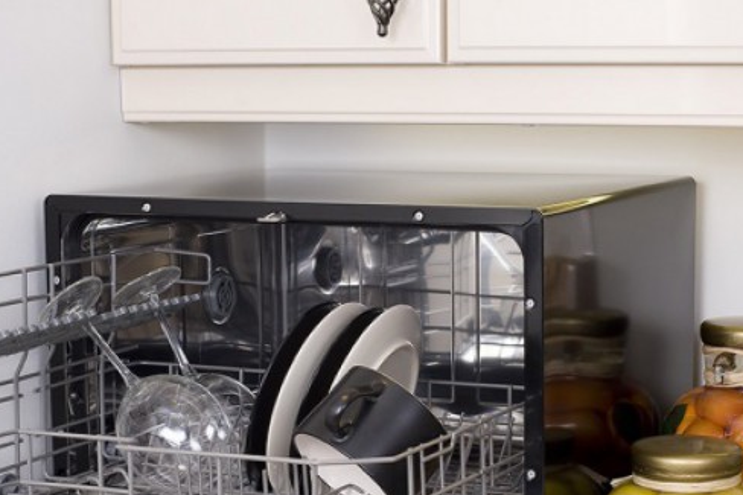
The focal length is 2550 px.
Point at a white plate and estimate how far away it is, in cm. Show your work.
Location: (300, 389)
Edge pixels: (270, 486), (347, 302)
Apparent size = √((347 − 270)² + (486 − 302)²) = 199 px
Real size ≈ 18.8 cm
Depth = focal length × real size ÷ apparent size = 2550 × 18.8 ÷ 199 = 240.9 cm
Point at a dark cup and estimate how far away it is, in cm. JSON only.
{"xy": [370, 437], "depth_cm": 226.7}
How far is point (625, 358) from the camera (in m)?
2.60
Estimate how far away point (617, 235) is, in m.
2.55
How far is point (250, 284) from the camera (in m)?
2.71
